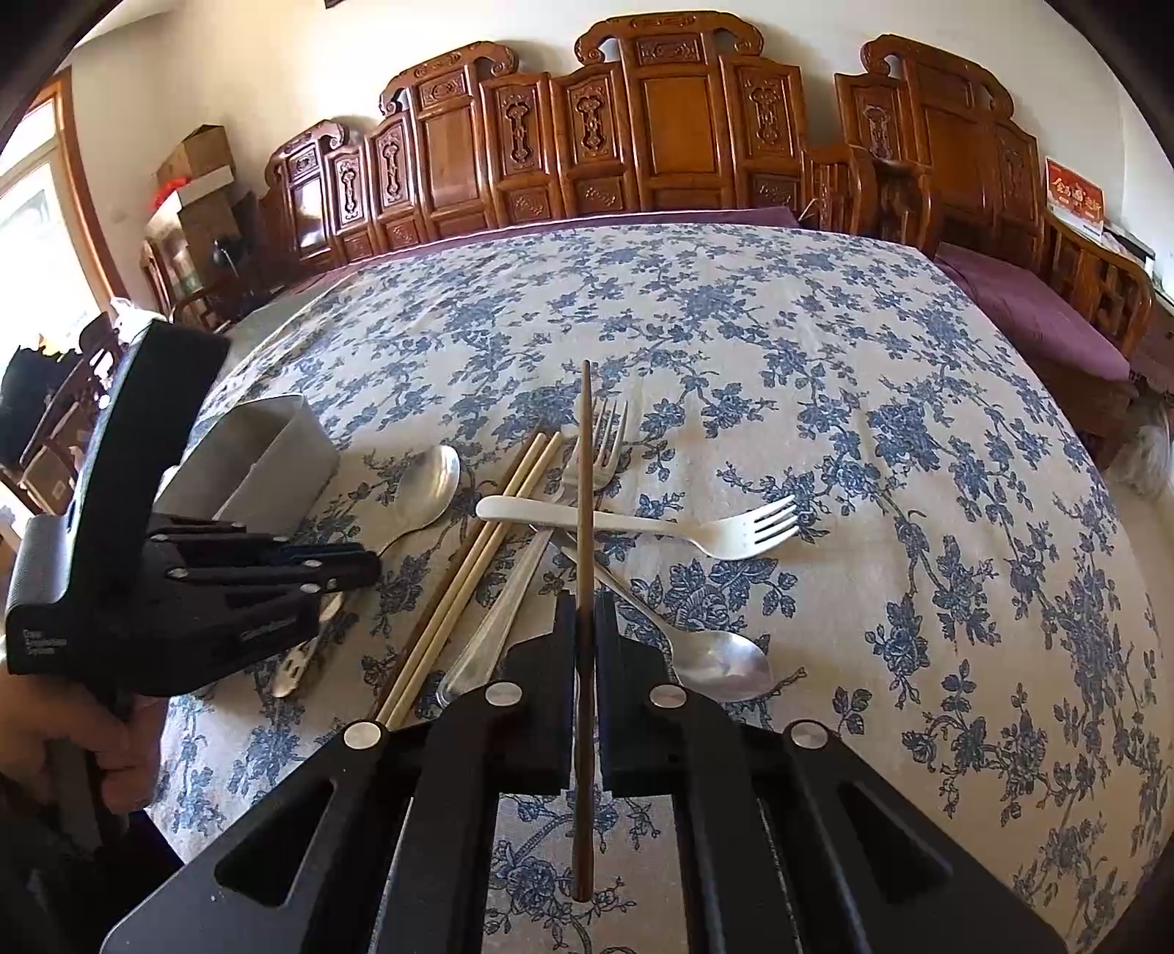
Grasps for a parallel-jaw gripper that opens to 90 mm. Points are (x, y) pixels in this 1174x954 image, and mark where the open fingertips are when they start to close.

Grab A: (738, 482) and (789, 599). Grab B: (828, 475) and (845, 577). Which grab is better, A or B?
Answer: A

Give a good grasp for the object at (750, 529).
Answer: [[756, 495], [779, 578]]

